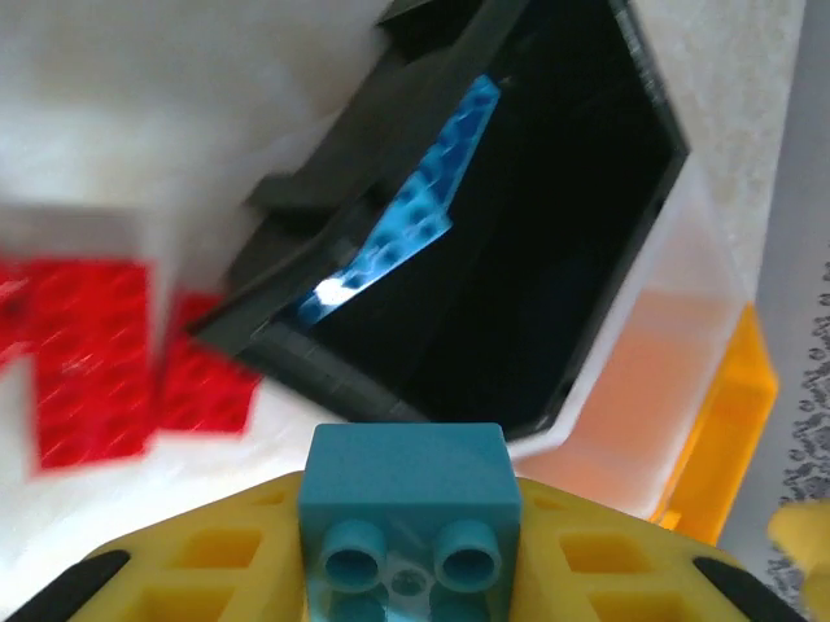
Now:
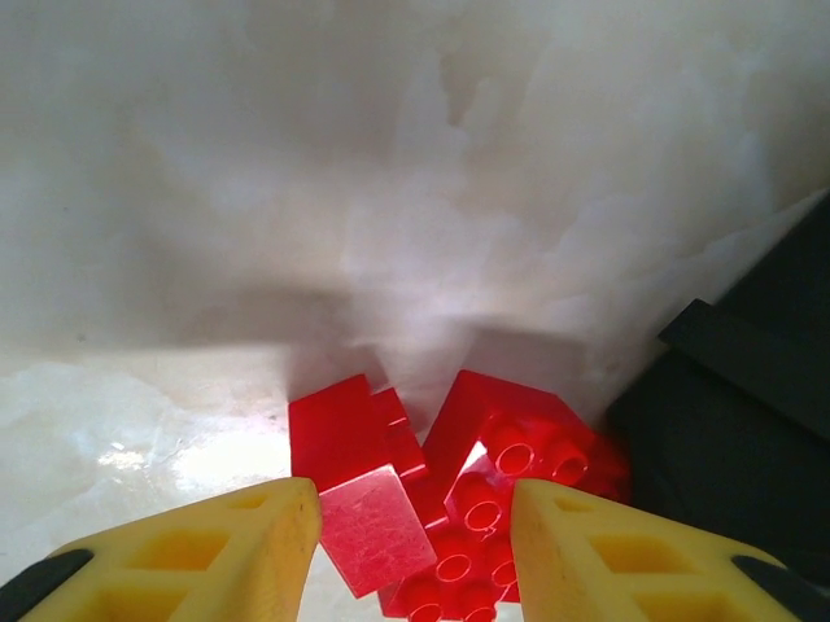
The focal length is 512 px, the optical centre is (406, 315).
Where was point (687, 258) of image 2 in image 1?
[256, 150]
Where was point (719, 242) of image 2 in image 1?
[278, 140]
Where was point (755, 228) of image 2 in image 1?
[303, 130]
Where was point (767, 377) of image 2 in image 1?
[285, 194]
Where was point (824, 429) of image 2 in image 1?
[300, 202]
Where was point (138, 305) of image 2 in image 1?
out of view
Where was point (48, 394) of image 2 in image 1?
out of view
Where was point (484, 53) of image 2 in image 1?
out of view
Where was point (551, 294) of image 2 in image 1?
[147, 175]
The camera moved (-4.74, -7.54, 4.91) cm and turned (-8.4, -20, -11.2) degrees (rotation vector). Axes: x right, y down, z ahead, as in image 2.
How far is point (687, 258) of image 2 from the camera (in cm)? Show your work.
Match in image 1: (256, 150)
Lens distortion: small
With the camera's turn undone = (256, 150) rotated by (8.4, 20, 11.2) degrees = (478, 59)
Parallax in x = 478 - 687 = -209 px
Pixels from centre = 478 - 406 = 72 px
Depth = (focal length * move right - pixels from centre * move ahead) / parallax = (512 * (-4.74) - 72 * 4.91) / (-209) = (-2426.88 - 353.52) / (-209) = -2780.4 / (-209) = 13.3 cm
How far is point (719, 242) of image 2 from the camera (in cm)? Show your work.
Match in image 1: (278, 140)
Lens distortion: small
With the camera's turn undone = (278, 140) rotated by (8.4, 20, 11.2) degrees = (502, 49)
Parallax in x = 502 - 719 = -217 px
Pixels from centre = 502 - 406 = 96 px
Depth = (focal length * move right - pixels from centre * move ahead) / parallax = (512 * (-4.74) - 96 * 4.91) / (-217) = (-2426.88 - 471.36) / (-217) = -2898.24 / (-217) = 13.4 cm
